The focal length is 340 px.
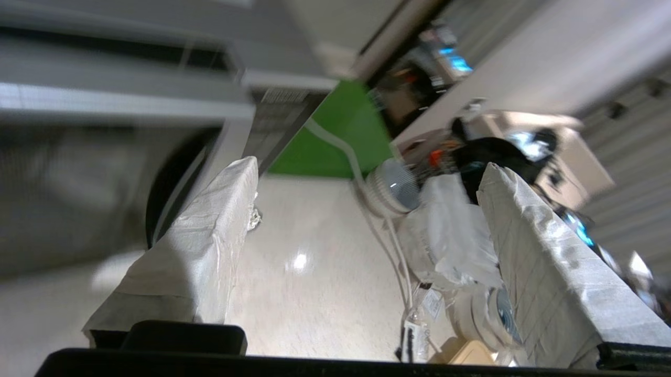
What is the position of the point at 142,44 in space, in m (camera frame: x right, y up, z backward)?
(-0.123, 0.093, -0.211)

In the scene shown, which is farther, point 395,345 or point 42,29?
point 395,345

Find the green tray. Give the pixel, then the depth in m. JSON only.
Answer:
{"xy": [364, 133], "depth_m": 0.801}

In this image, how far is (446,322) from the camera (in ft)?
2.17

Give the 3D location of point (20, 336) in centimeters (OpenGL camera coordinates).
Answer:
(-29.5, -13.8, -31.3)

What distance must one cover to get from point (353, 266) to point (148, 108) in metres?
0.46

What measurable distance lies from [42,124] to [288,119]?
0.18 metres

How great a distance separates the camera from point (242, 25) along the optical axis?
0.925ft

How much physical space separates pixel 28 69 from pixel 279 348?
0.39m

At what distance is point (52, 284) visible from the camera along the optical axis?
1.132ft

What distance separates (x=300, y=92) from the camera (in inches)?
10.99

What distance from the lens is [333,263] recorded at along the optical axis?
565mm

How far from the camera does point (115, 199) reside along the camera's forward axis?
0.26m

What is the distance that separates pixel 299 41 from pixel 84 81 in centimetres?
19.0

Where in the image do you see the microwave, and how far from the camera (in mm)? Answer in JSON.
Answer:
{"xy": [105, 130], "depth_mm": 190}

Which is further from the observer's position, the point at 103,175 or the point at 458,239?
the point at 458,239

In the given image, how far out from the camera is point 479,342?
0.67 metres

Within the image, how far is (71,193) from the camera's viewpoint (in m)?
0.23

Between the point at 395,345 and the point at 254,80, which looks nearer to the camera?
the point at 254,80
